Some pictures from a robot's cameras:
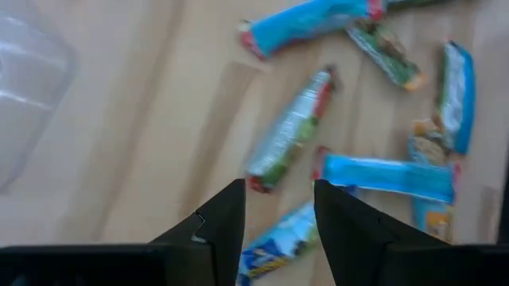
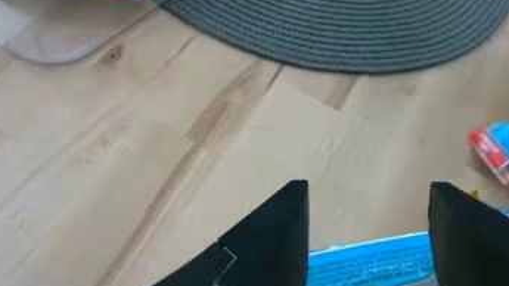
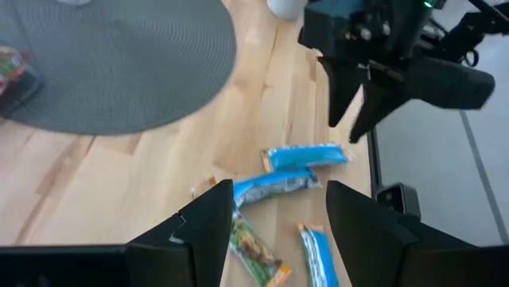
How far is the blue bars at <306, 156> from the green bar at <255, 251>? 139 mm
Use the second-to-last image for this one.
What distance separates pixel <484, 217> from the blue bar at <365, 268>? 151 mm
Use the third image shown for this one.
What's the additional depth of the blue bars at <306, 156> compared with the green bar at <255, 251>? 78 mm
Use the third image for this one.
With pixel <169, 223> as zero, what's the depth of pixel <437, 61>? 117 mm
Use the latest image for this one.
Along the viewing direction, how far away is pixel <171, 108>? 331 mm
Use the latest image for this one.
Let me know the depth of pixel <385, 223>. 68 mm
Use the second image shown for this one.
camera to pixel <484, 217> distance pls 80 mm
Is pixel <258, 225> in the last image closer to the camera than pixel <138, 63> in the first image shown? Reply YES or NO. NO
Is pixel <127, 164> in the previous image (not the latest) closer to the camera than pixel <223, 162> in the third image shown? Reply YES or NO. YES
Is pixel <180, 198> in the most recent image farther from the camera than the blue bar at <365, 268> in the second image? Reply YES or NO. YES
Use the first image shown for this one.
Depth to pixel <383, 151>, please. 255 mm
